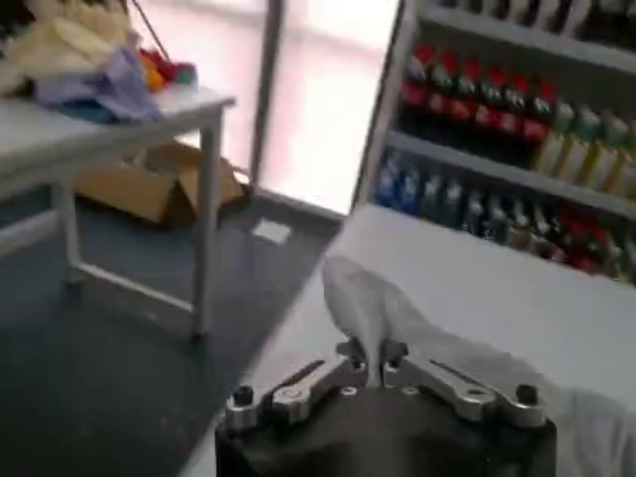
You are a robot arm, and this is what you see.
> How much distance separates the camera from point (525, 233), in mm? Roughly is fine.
1270
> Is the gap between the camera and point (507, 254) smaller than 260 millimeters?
No.
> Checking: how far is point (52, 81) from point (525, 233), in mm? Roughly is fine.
1221
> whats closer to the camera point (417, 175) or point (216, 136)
point (216, 136)
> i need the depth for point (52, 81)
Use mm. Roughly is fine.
708
